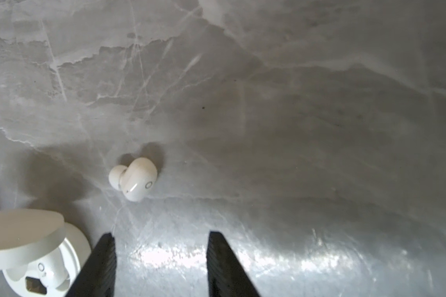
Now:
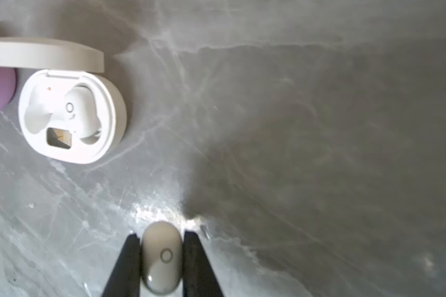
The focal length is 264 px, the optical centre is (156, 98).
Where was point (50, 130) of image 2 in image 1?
[28, 279]
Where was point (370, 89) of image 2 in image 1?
[263, 232]
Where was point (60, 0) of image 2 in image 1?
[27, 153]
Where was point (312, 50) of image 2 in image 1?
[220, 202]
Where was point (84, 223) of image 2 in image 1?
out of view
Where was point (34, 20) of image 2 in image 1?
[7, 169]
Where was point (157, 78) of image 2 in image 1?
[112, 221]
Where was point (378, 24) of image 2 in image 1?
[260, 185]
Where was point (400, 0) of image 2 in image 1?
[270, 168]
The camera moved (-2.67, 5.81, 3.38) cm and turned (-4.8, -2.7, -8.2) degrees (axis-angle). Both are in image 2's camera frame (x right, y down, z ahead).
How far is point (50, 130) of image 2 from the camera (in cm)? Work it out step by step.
Same point in image 1: (28, 279)
Lens distortion: small, but non-square pixels can throw off triangulation
Depth ≈ 12.9 cm
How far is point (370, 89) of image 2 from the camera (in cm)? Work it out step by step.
Same point in image 1: (263, 232)
Lens distortion: small, but non-square pixels can throw off triangulation
Depth ≈ 9.2 cm
